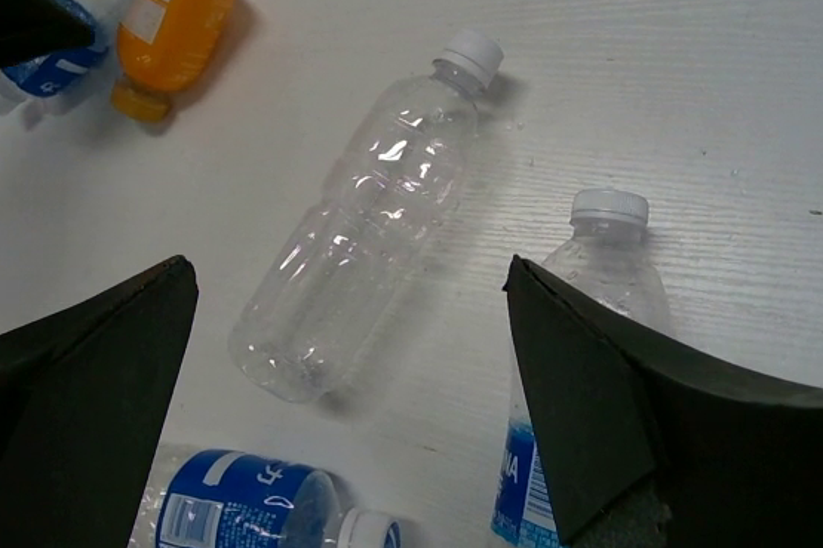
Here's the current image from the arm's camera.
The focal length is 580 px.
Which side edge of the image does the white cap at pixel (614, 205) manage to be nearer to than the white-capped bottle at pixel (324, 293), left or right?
Right.
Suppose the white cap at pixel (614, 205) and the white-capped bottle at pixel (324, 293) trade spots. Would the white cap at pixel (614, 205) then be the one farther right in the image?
No.
